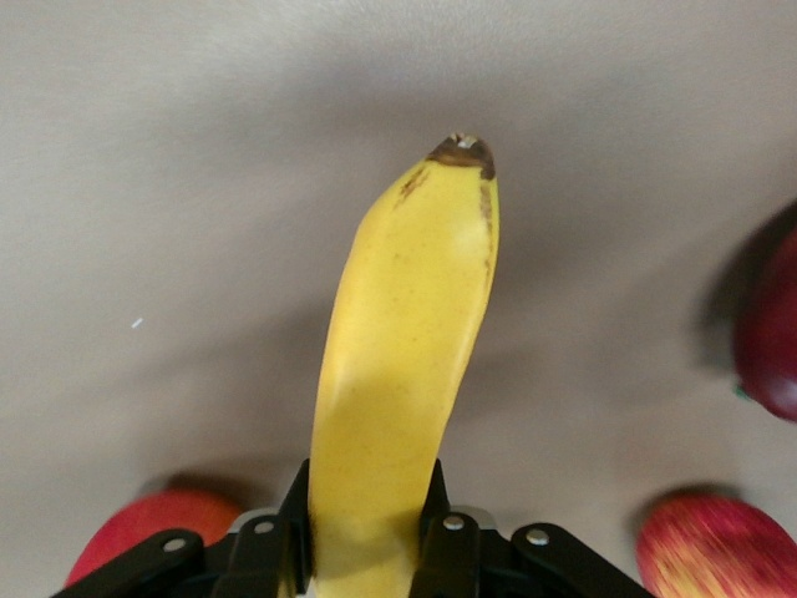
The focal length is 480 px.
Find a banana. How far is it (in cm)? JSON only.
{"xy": [416, 280], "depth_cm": 10.7}
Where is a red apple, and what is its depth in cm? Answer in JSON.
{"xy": [201, 511], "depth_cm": 21.1}
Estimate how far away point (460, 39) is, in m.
0.144
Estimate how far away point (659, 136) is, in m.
0.158
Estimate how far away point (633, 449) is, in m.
0.225
